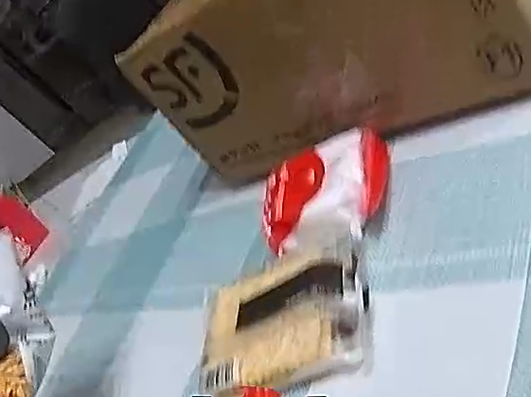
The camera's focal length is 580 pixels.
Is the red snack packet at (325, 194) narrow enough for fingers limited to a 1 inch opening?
no
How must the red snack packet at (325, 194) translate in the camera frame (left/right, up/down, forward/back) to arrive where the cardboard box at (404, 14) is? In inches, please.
right by 1.2 inches, up by 2.9 inches, back by 1.4 inches
